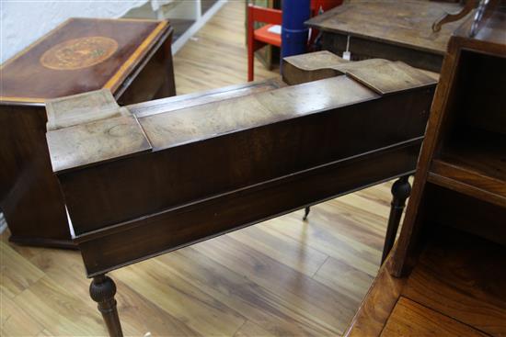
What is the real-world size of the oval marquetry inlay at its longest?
Measured along its longest side, the oval marquetry inlay is about 0.4 m.
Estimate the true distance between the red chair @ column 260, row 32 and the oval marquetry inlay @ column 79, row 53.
Straight-line distance, the red chair @ column 260, row 32 to the oval marquetry inlay @ column 79, row 53: 1.5 m.
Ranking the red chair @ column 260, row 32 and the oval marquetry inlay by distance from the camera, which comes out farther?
In terms of distance to the camera, between the red chair @ column 260, row 32 and the oval marquetry inlay the larger belongs to the red chair.
